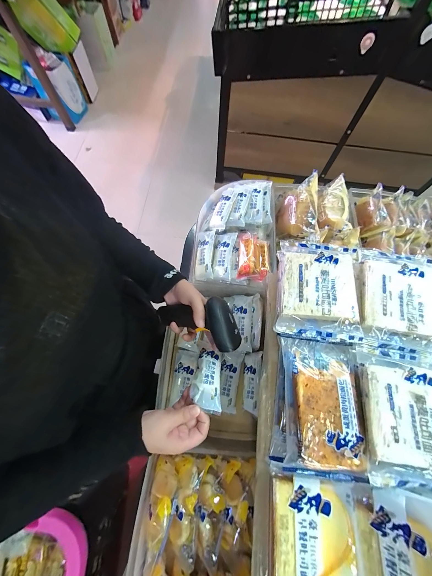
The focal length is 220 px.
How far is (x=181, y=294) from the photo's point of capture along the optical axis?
1.254ft

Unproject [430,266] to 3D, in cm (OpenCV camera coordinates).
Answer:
(31.1, -3.2, 32.1)

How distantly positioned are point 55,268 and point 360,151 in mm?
1656

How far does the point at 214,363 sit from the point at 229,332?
58mm

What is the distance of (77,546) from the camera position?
363 mm

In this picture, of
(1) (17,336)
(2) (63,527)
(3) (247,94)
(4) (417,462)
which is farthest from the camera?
(3) (247,94)

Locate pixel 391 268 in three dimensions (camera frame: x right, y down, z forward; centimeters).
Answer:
(25.1, -2.7, 31.7)

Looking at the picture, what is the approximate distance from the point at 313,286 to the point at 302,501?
255 mm

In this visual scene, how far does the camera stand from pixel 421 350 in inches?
11.22

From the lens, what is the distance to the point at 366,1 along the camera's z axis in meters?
0.827

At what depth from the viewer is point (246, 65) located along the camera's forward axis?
1033mm

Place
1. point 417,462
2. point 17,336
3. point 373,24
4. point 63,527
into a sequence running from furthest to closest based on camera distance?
point 373,24
point 63,527
point 417,462
point 17,336

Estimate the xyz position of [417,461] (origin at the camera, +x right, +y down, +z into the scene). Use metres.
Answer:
(0.214, 0.185, 0.235)

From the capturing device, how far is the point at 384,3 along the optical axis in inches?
32.18

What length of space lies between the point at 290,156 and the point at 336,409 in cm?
154.4

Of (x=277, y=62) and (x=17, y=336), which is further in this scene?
(x=277, y=62)

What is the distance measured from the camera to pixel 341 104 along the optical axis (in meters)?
1.115

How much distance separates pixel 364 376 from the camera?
27.3 centimetres

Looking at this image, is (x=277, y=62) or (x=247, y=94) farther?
(x=247, y=94)

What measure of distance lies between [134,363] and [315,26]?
1350 mm

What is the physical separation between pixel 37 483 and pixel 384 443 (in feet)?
1.305

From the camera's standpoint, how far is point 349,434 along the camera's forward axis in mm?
255
